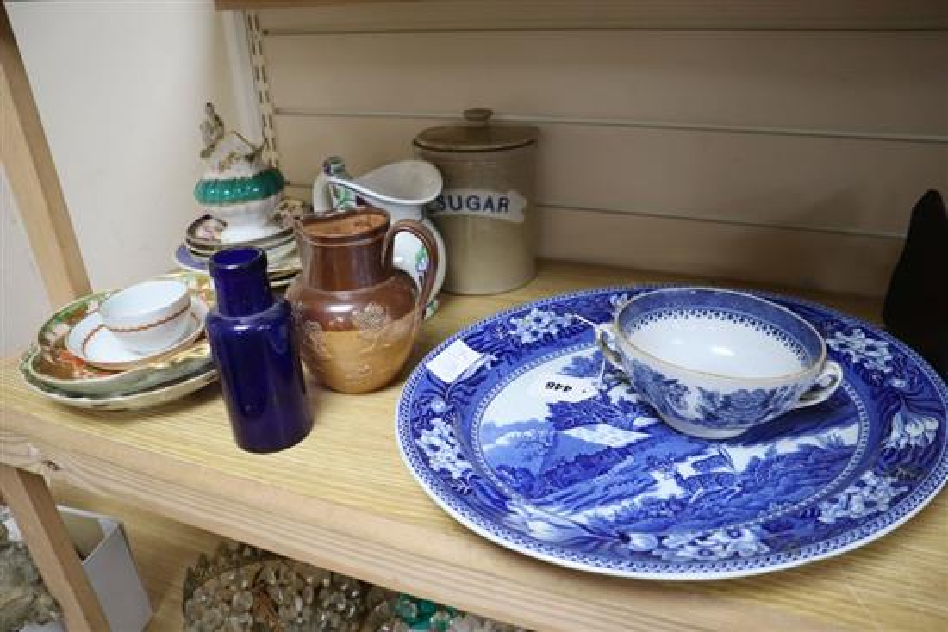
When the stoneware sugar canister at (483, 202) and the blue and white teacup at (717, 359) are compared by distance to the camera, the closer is the blue and white teacup.
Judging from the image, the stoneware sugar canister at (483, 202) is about 0.177 metres long.
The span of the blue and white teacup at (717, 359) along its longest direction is 0.191 metres.
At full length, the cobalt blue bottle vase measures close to 0.149 metres.
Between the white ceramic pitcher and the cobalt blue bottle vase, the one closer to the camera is the cobalt blue bottle vase.
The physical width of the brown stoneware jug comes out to 0.143 metres.
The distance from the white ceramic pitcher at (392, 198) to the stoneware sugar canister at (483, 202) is 0.113 metres.
